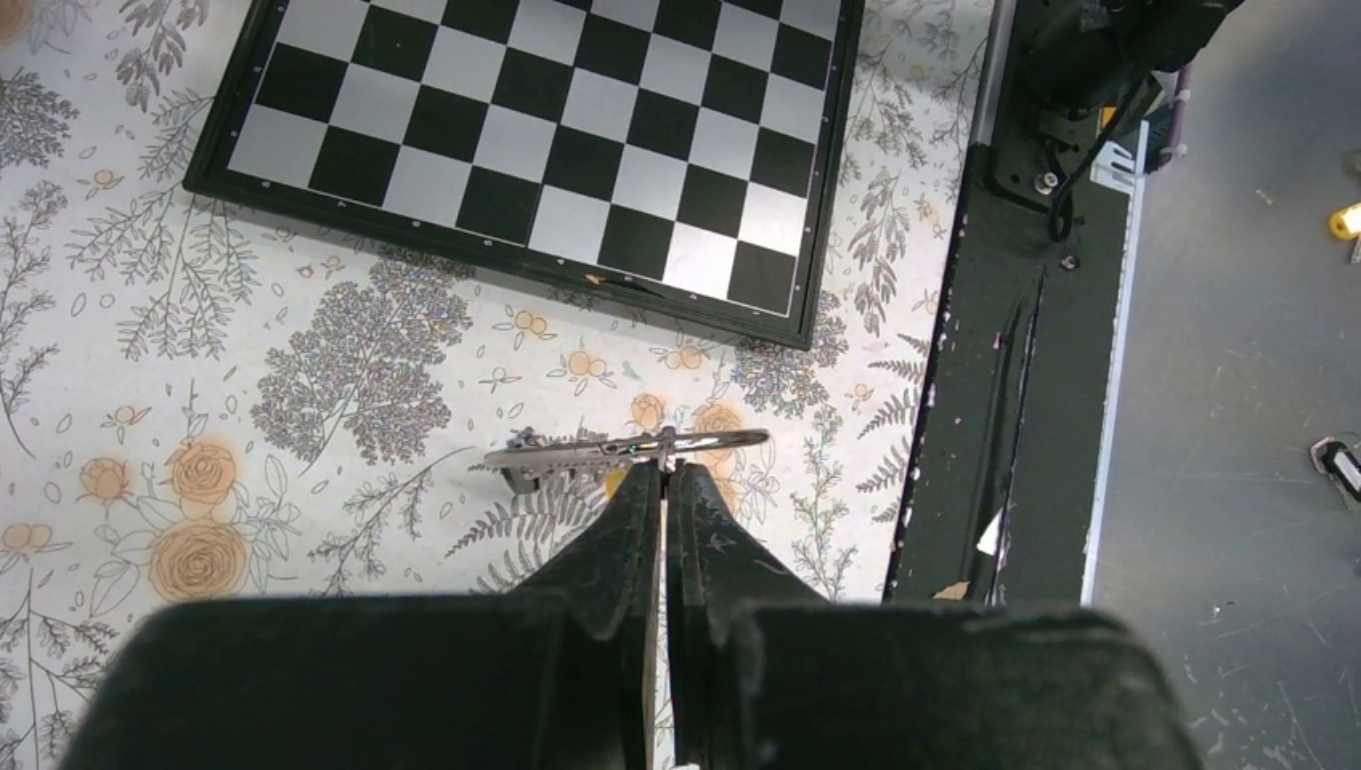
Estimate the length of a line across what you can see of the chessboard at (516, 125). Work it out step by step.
Physical size ≈ 31.7 cm
Edges: (223, 81), (834, 174)
Apparent size = √((834 - 223)² + (174 - 81)²) = 618 px
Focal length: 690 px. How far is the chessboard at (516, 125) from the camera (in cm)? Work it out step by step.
Depth = focal length · physical size / apparent size = 690 · 31.7 / 618 = 35.4 cm
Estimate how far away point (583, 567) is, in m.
0.087
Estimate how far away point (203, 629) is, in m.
0.032
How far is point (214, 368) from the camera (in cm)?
32.6
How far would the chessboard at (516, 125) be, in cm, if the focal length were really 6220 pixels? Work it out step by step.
Depth = focal length · physical size / apparent size = 6220 · 31.7 / 618 = 319.1 cm
